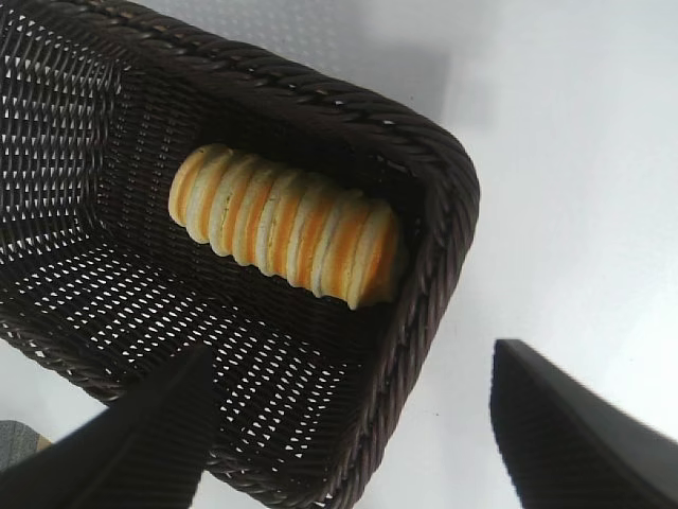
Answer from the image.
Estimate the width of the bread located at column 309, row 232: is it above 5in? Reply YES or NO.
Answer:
NO.
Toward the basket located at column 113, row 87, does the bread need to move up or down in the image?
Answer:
up
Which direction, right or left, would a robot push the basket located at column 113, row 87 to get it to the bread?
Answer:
right
